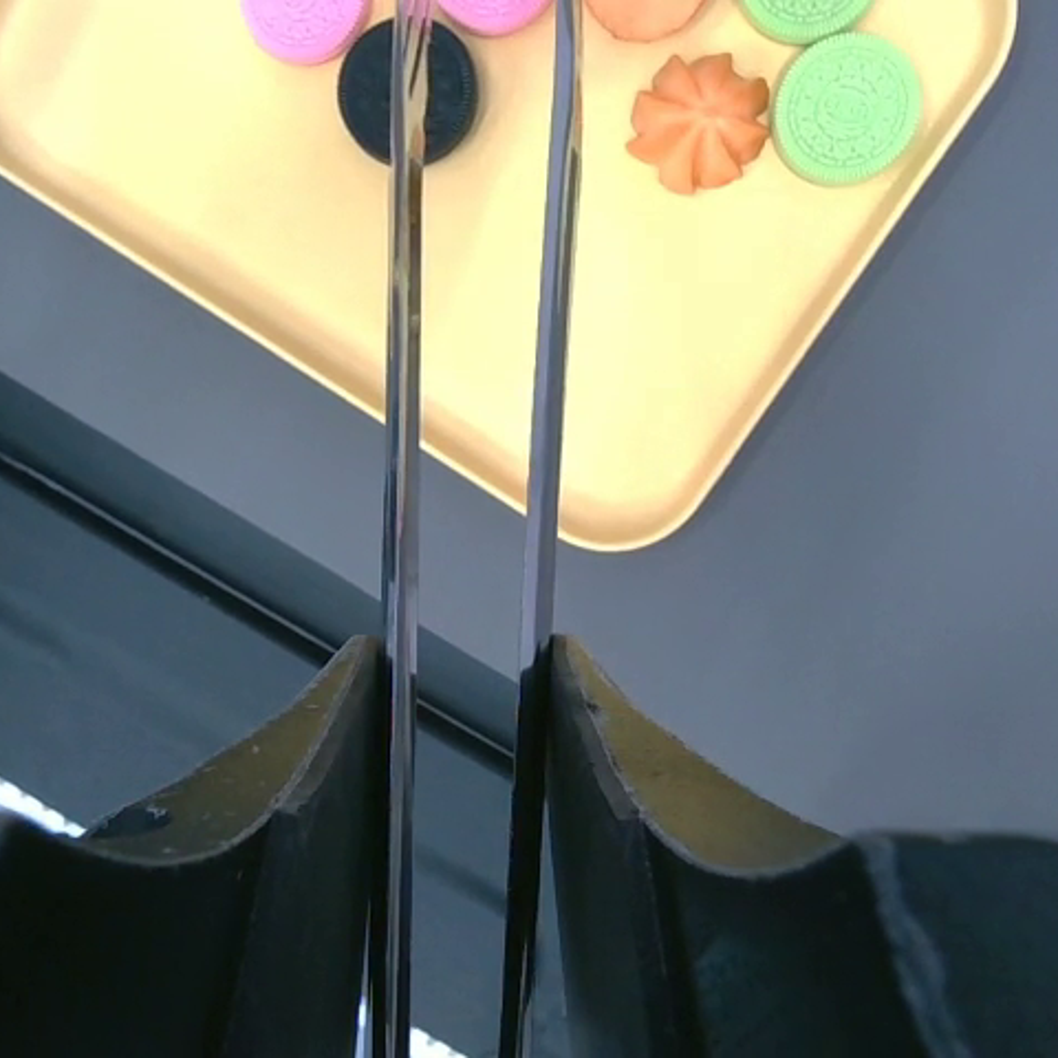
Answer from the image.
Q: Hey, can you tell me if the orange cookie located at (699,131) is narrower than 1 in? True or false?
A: false
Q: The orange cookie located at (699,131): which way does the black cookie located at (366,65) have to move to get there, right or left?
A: right
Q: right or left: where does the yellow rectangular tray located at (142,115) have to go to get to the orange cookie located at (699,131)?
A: right
